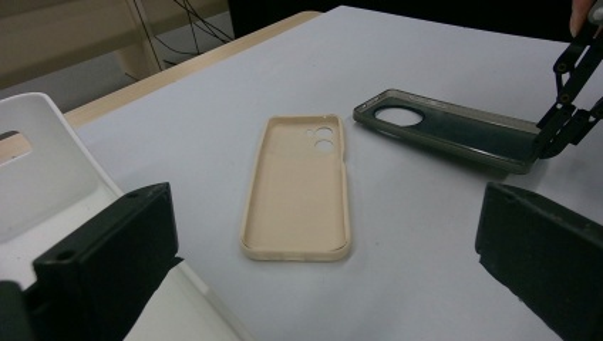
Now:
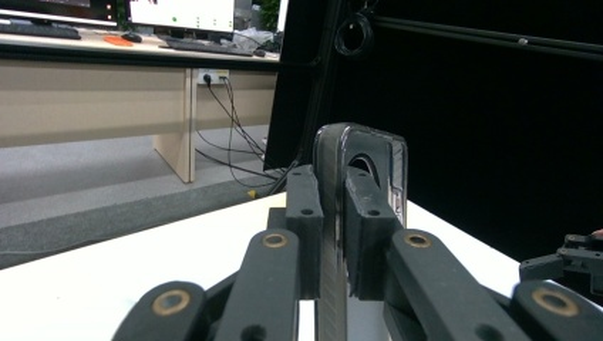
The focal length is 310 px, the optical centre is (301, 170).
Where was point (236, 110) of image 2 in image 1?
[188, 0]
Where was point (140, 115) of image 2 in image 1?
[87, 32]
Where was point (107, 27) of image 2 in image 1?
out of view
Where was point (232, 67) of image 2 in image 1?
out of view
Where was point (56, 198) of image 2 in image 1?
hidden
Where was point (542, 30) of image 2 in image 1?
out of view
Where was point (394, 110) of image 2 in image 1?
out of view
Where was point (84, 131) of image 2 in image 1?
[37, 65]
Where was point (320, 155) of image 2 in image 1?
moved
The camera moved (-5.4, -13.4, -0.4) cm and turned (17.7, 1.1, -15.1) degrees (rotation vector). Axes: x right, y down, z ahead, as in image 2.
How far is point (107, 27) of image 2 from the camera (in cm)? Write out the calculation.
In image 1: out of view, so can't triangulate
Depth ≈ 155.1 cm
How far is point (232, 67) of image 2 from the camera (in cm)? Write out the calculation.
In image 1: out of view, so can't triangulate
Depth ≈ 124.3 cm
